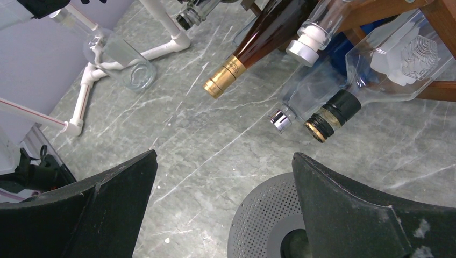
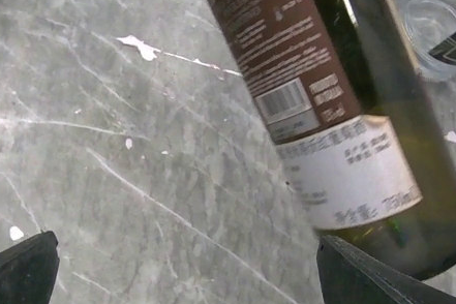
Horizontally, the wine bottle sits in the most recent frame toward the right.
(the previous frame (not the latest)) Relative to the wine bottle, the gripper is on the left.
